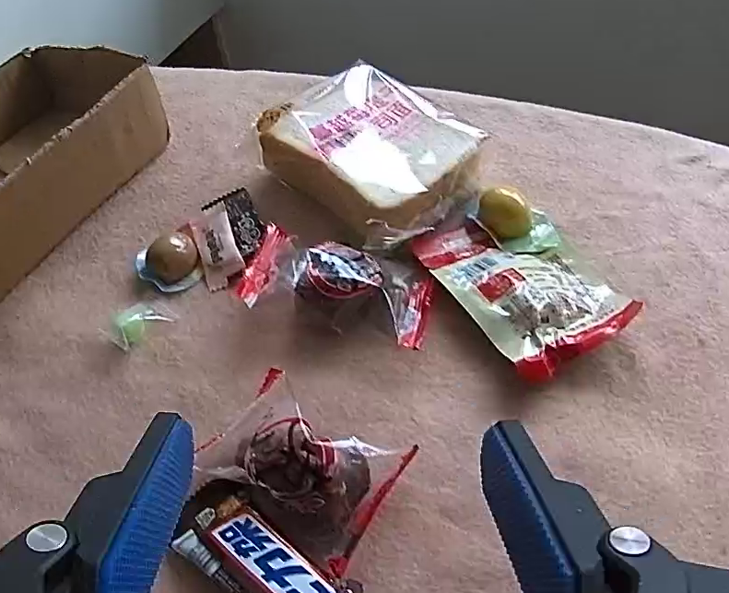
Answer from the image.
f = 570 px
**dist pixel 63,62 to pixel 65,116, in cm?**
4.8

**need distance pixel 603,272 to pixel 18,84
I need it in cm.**
44.2

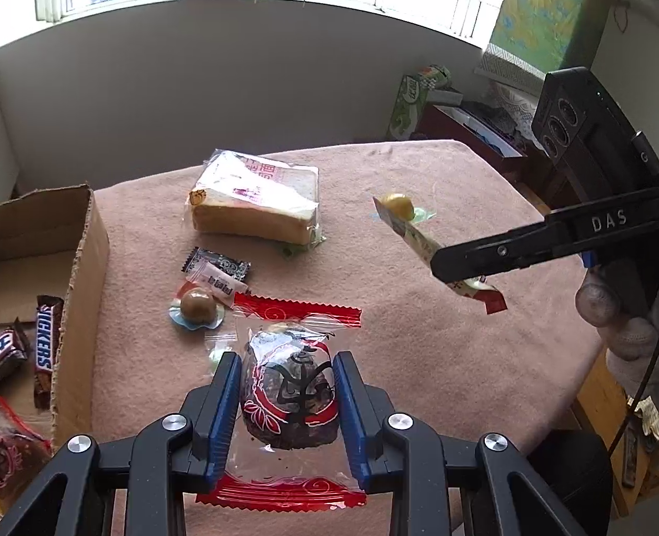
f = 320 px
**dist pixel 178,65 to pixel 387,476, in cm?**
77.8

**need distance pixel 270,333 to pixel 192,288
I need it in cm.**
13.7

